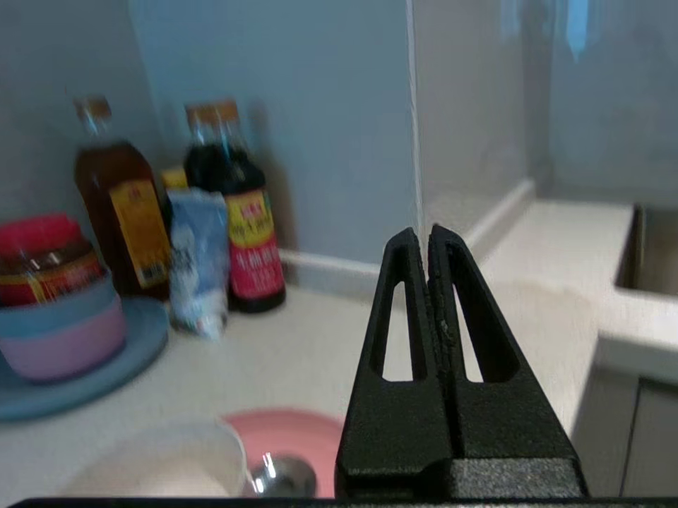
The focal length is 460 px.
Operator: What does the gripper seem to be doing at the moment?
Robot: It is held closed and empty above a kitchen counter, with no clear task under way yet.
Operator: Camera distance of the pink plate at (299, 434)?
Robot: 0.358 m
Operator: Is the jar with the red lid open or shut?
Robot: Shut
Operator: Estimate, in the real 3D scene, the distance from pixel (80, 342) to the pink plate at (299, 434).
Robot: 0.262 m
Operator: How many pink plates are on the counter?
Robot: One
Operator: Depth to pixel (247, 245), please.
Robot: 0.544 m
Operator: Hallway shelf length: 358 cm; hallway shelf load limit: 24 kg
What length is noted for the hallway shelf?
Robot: 358 cm
